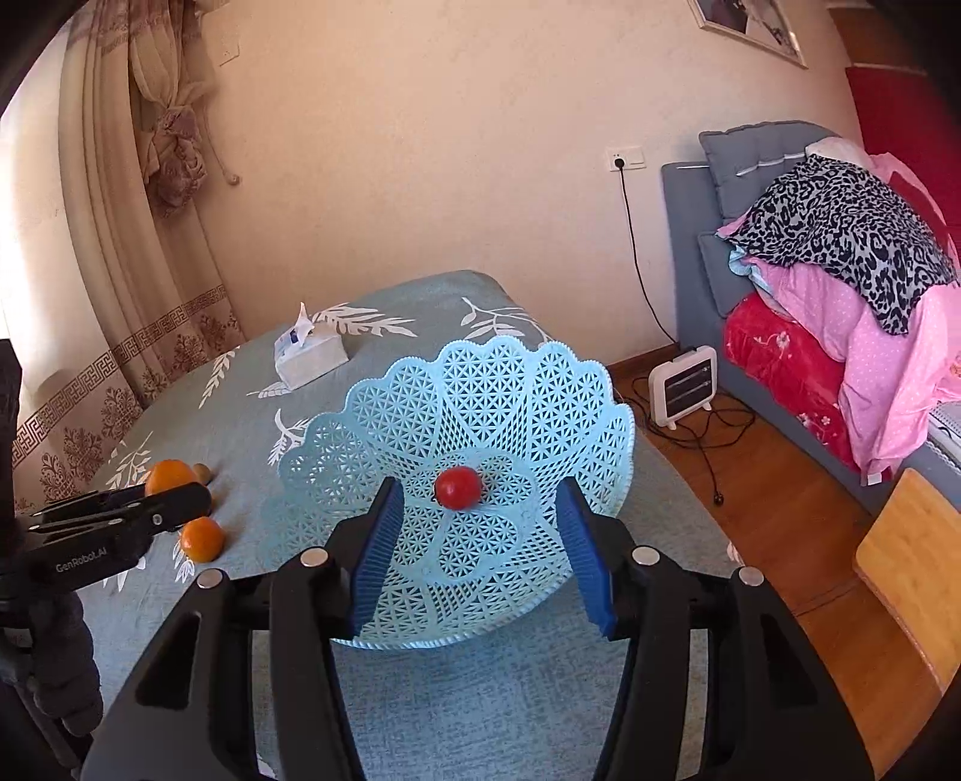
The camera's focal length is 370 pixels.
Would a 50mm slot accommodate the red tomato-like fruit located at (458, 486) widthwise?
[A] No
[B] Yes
[B]
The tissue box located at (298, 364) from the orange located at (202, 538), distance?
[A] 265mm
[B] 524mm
[A]
